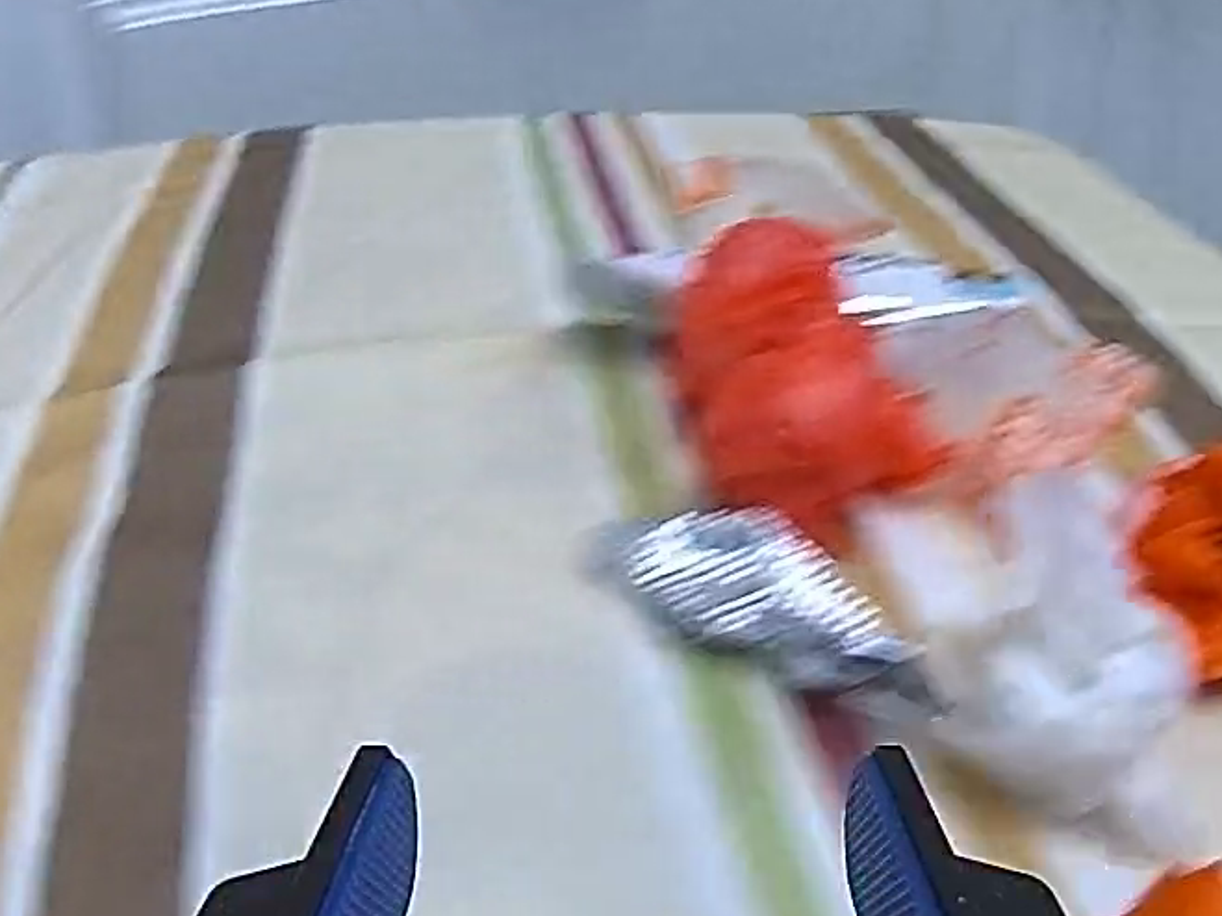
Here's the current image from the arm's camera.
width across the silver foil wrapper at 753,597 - 2.8 centimetres
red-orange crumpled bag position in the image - 790,384
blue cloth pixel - blue cloth not visible
